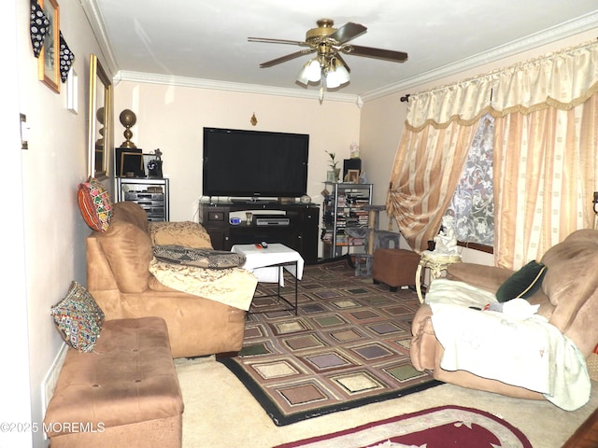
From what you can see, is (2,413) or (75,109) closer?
(2,413)

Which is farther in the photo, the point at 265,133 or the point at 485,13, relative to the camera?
the point at 265,133

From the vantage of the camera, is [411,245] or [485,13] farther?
[411,245]

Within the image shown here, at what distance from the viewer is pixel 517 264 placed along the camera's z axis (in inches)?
141

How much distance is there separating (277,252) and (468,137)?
223 centimetres

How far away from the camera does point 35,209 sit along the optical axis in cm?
176

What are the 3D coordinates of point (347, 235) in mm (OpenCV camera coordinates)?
(667, 162, 5781)

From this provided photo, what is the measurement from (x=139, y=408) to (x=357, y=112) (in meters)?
5.51

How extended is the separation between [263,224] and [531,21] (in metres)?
3.63

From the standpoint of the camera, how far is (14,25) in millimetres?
1479

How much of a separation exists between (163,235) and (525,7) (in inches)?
140

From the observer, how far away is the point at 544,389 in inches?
91.0

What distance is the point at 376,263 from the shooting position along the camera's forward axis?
16.1ft

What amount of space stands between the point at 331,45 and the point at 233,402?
2.33 m

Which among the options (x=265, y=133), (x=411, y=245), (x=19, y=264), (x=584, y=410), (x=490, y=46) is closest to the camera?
(x=19, y=264)

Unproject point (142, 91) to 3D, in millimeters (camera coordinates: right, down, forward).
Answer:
(-1981, -1673, 5281)

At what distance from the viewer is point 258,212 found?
19.5 feet

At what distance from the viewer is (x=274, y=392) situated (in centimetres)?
251

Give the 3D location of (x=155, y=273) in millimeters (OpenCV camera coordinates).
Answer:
(-918, 320, 2670)

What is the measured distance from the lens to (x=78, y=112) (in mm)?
2754

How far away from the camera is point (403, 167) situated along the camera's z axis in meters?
5.14

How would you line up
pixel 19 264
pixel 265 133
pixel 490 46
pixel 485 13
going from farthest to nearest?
pixel 265 133 > pixel 490 46 > pixel 485 13 > pixel 19 264

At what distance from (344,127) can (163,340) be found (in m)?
4.79
